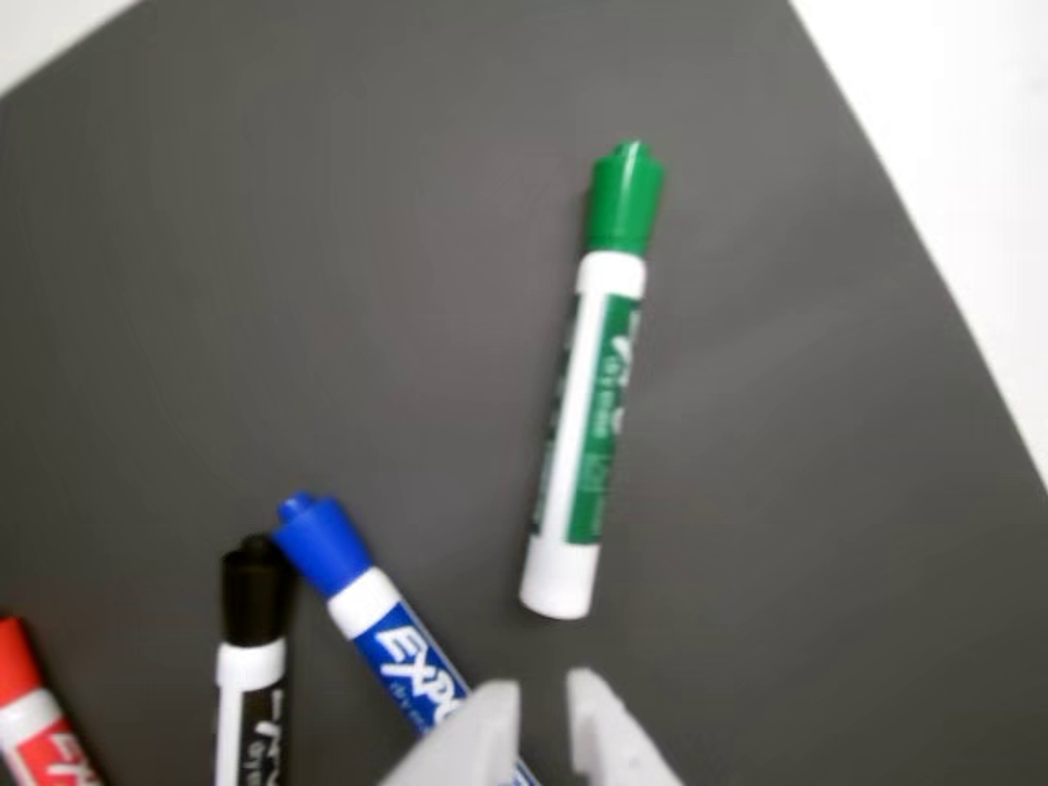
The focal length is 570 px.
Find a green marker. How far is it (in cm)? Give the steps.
Pixel: (590, 395)
Edges: (551, 618), (634, 142)
Size in the image = √((634 − 551)² + (618 − 142)²) = 483 px
Real size ≈ 13.2 cm
Depth = focal length × real size ÷ size in the image = 570 × 13.2 ÷ 483 = 15.6 cm
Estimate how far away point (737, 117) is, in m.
0.165
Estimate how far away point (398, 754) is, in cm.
18.9
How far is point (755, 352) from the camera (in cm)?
16.9
